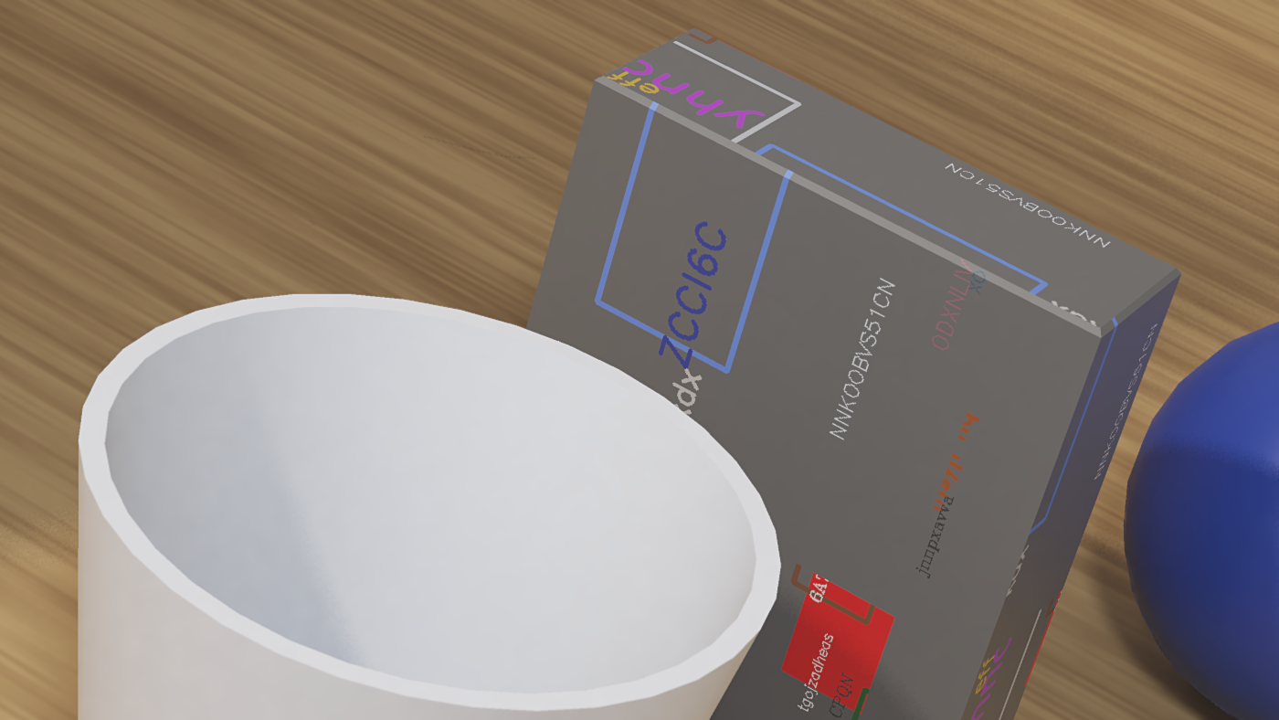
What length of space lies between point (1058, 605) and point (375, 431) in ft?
0.519

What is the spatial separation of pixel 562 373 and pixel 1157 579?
12.6cm

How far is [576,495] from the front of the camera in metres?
0.468

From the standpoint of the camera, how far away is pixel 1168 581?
548 millimetres

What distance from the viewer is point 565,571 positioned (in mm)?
470

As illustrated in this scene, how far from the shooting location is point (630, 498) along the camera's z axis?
0.463 m

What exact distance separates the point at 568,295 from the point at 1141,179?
24.6 cm

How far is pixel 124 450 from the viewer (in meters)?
0.439

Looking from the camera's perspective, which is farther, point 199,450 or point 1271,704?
point 1271,704

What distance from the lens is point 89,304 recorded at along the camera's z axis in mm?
591

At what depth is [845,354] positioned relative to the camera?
491 mm

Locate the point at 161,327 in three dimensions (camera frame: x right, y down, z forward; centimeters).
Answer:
(-5.8, -0.4, 44.6)

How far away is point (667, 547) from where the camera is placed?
458mm

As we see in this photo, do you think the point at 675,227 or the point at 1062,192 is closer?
the point at 675,227

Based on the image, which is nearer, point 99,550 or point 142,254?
point 99,550

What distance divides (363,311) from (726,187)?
5.8 cm

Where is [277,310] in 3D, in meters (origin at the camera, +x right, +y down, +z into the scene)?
(-0.045, -0.006, 0.457)
